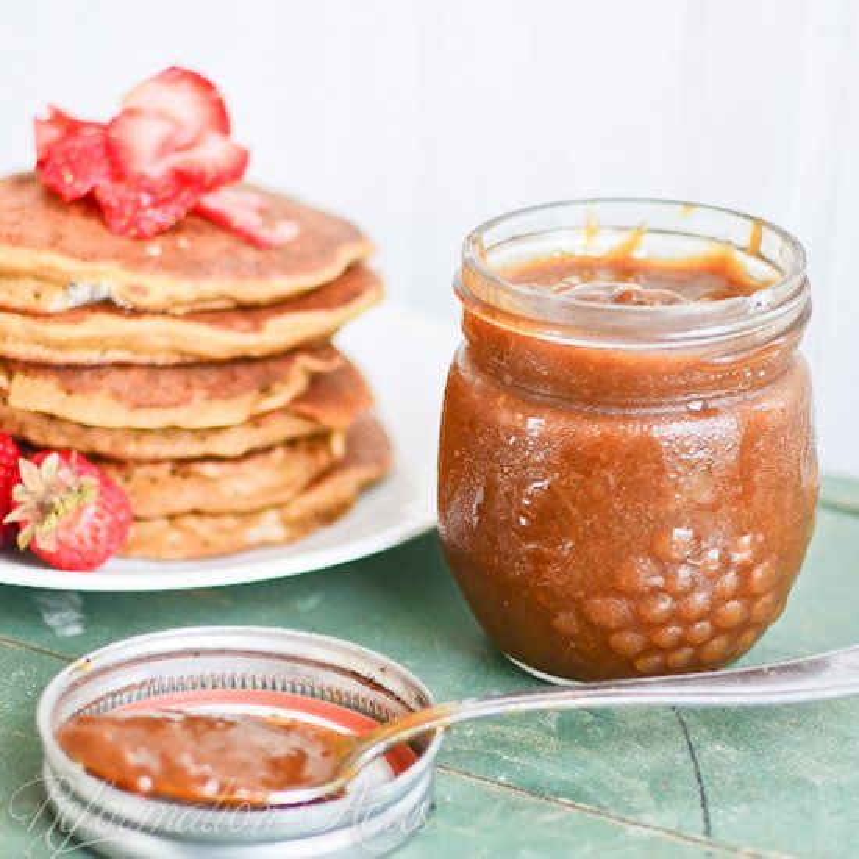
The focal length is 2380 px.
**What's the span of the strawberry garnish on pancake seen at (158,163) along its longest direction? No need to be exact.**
approx. 6 cm

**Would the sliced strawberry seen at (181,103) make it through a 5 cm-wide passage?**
yes

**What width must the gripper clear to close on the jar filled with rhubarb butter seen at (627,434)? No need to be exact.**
approx. 7 cm

